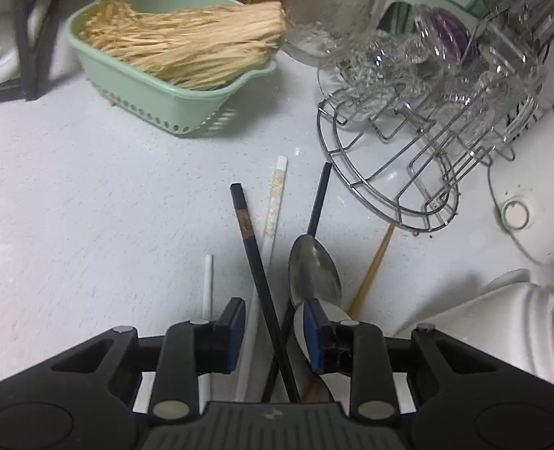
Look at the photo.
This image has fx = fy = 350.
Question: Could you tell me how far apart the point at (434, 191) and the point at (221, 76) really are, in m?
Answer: ~0.232 m

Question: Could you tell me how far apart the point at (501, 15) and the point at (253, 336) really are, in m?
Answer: ~0.567 m

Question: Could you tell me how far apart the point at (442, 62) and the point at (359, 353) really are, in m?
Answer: ~0.247 m

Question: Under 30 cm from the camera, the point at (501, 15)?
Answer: no

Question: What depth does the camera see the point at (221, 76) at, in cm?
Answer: ~21.8 cm

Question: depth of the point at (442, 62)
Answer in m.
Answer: ~0.235 m

